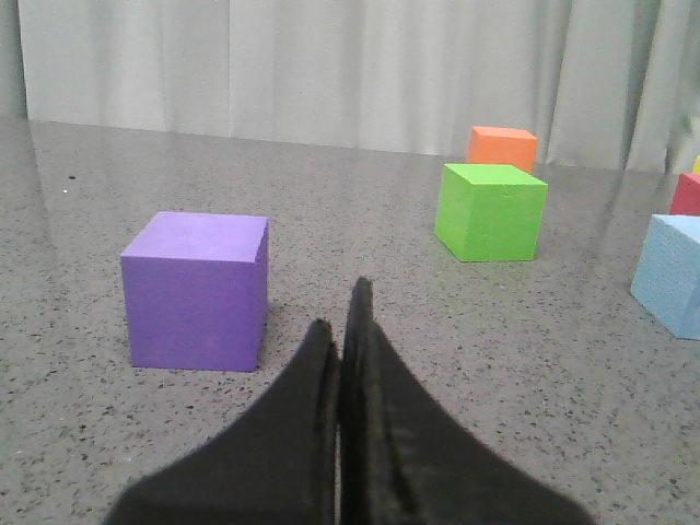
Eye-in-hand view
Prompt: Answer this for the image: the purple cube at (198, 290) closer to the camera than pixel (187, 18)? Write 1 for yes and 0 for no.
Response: 1

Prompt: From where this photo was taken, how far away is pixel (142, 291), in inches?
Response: 9.6 inches

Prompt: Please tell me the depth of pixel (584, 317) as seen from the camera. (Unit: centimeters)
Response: 34.0 centimeters

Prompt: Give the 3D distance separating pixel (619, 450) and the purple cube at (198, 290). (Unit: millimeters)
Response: 196 millimeters

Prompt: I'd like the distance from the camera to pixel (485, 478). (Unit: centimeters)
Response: 6.4 centimeters

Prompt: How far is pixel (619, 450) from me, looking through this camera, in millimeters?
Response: 231 millimeters

